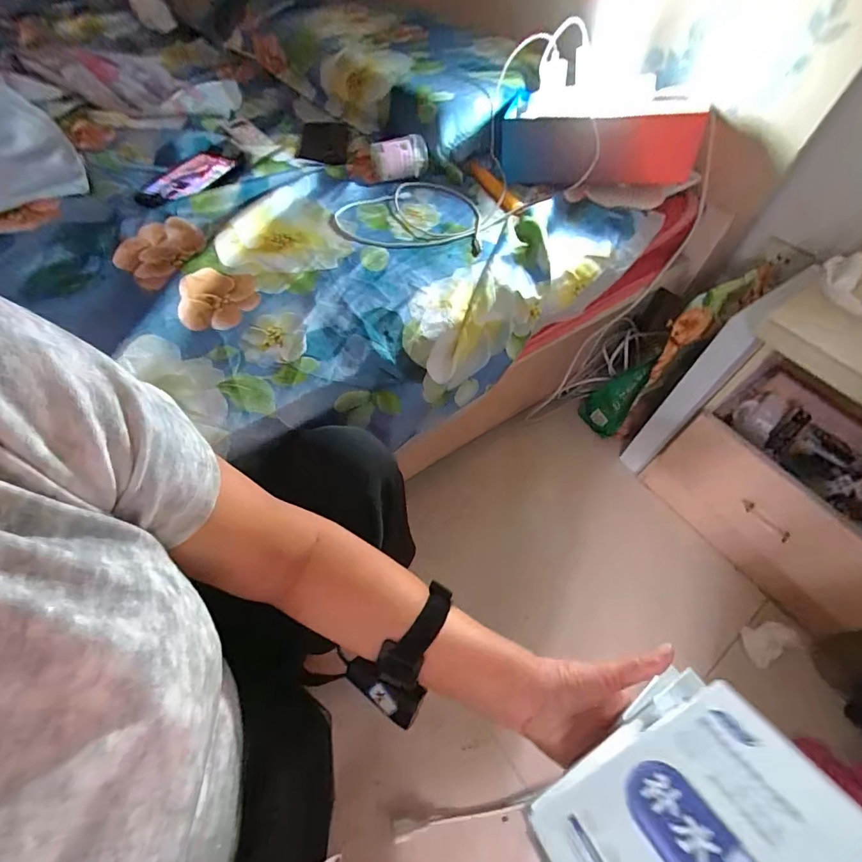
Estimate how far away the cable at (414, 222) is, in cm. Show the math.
Edge pixels: (330, 216), (480, 224)
Actual span across the line of sight ≈ 22.6 cm
Span in the image = sqrt((480 - 330)^2 + (224 - 216)^2) = 150 px
Focal length ≈ 430 px
Depth = focal length * actual span / span in the image = 430 * 22.6 / 150 = 64.8 cm
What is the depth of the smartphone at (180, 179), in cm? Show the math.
Edge pixels: (139, 203), (230, 158)
Actual span across the line of sight ≈ 15.0 cm
Span in the image = sqrt((230 - 139)^2 + (203 - 158)^2) = 102 px
Depth = focal length * actual span / span in the image = 430 * 15.0 / 102 = 63.2 cm
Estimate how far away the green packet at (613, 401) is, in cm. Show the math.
Edge pixels: (654, 354), (603, 437)
Actual span across the line of sight ≈ 21.2 cm
Span in the image = sqrt((654 - 603)^2 + (437 - 354)^2) = 97 px
Depth = focal length * actual span / span in the image = 430 * 21.2 / 97 = 94.0 cm
